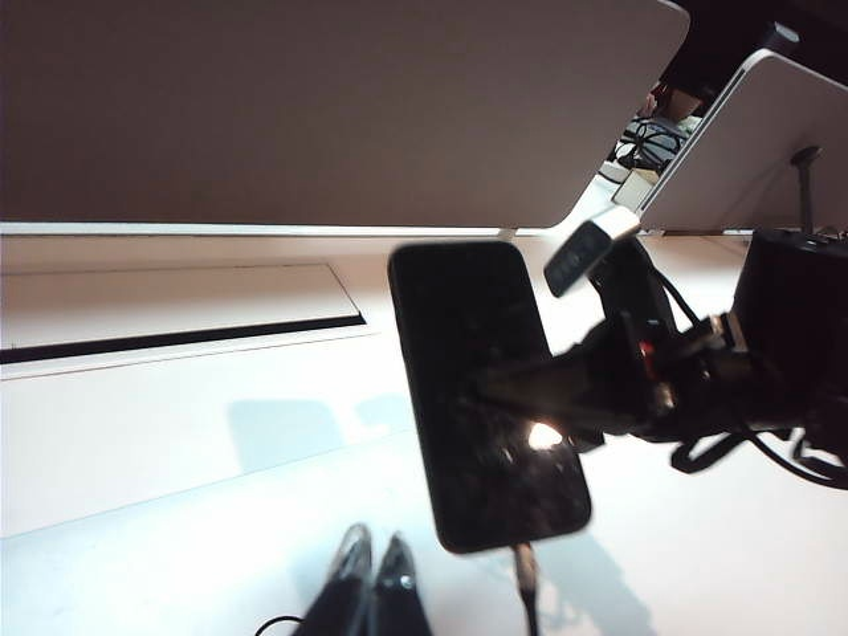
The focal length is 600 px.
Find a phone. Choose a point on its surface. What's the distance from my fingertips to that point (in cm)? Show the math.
Where the fingertips would meet: at (376, 560), depth: about 9.5 cm
Phone: at (505, 473), depth: about 29.1 cm
Forward = object depth - fingertip depth = 29.1 - 9.5 = 19.6 cm
Right of the fingertips: about 4.3 cm
Down from the fingertips: about 3.7 cm
Straight-line distance = sqrt(forward^2 + right^2 + down^2) = sqrt(19.6^2 + 4.3^2 + 3.7^2) = 20.4 cm
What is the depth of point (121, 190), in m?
0.505
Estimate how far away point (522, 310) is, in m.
0.327
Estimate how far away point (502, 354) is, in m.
0.314
